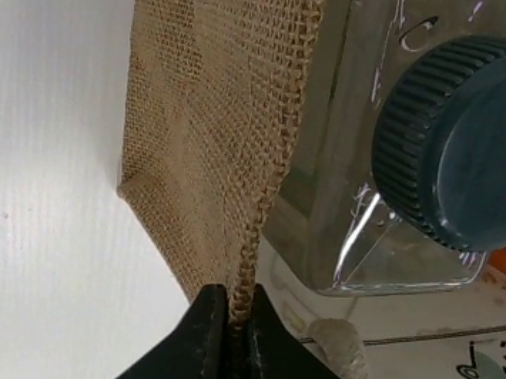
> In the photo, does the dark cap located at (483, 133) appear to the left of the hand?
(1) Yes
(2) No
2
